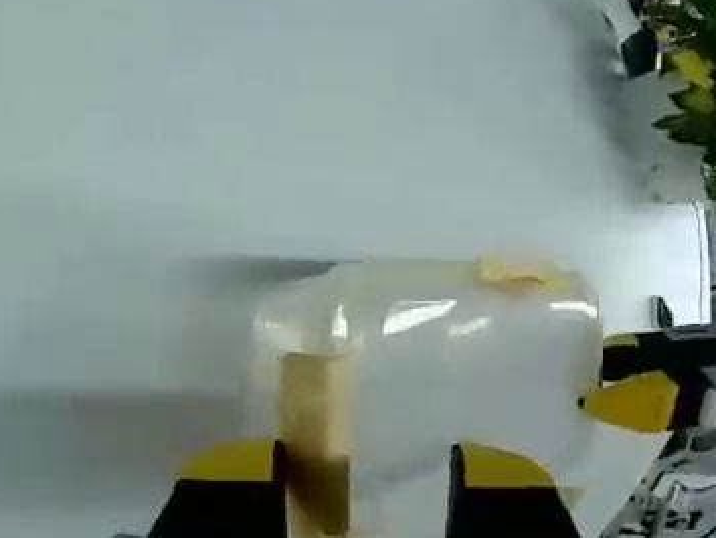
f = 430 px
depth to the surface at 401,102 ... 0.234 meters.
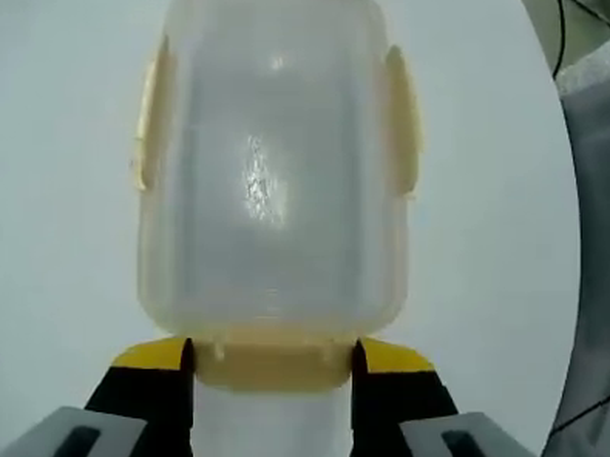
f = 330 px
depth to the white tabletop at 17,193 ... 0.183 meters.
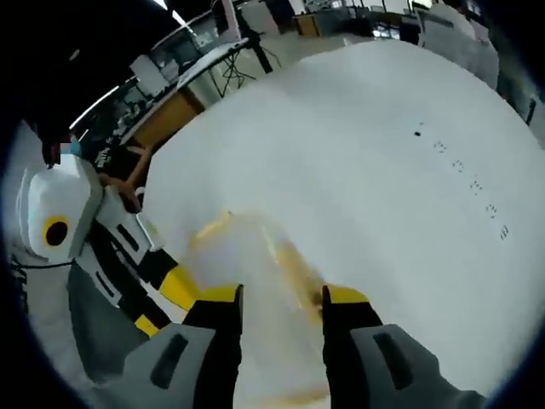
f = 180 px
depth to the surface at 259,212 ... 0.251 meters.
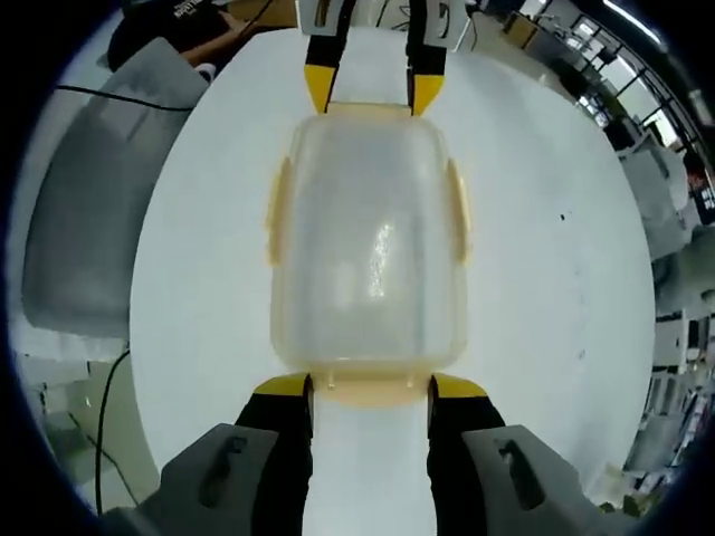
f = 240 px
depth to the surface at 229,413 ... 0.179 meters.
